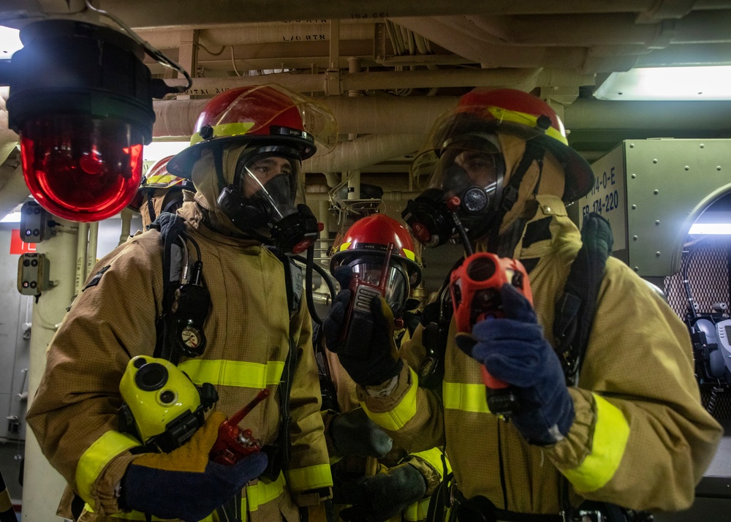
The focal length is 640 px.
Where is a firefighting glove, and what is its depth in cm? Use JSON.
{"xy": [523, 367], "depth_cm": 101.3}
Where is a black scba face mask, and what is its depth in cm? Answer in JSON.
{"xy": [270, 199], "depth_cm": 158.0}
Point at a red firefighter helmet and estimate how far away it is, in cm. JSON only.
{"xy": [508, 122], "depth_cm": 141.2}
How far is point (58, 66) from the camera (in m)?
1.104
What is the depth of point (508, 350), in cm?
101.5
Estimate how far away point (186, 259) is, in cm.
149.3
